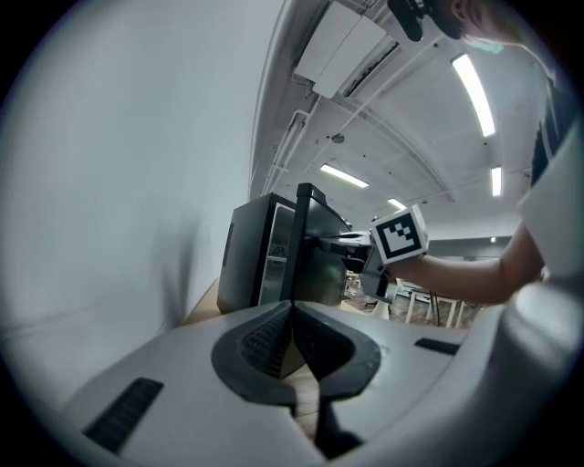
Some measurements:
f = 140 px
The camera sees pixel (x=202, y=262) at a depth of 63.2 cm.
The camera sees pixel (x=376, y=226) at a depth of 17.9 cm.
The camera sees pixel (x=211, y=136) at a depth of 41.0 cm.
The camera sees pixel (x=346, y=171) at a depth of 382.8 cm.
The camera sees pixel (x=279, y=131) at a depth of 269.9 cm.
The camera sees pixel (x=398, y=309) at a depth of 279.4 cm.
